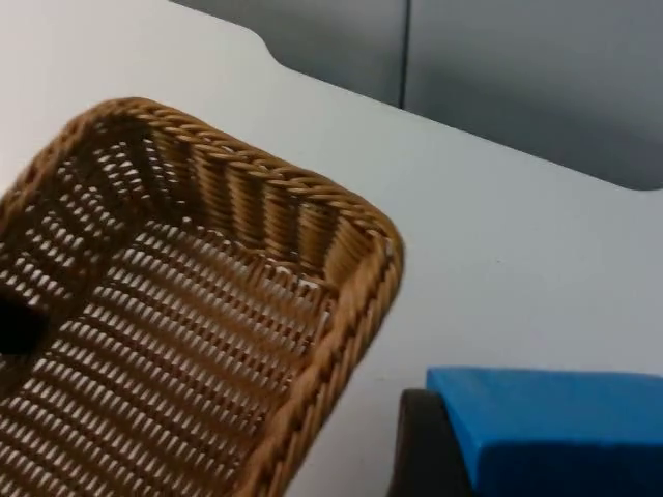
the spot at pixel (253, 35) farther than the spot at pixel (35, 378) by (centimeters) = 23.9
measured distance the spot at pixel (544, 325) to the spot at pixel (587, 221) (centimeters) = 10.3
deeper object, the spot at pixel (587, 221) vs the spot at pixel (47, 30) = spot at pixel (47, 30)
the spot at pixel (544, 325) depth estimate (centimeters) = 47.7
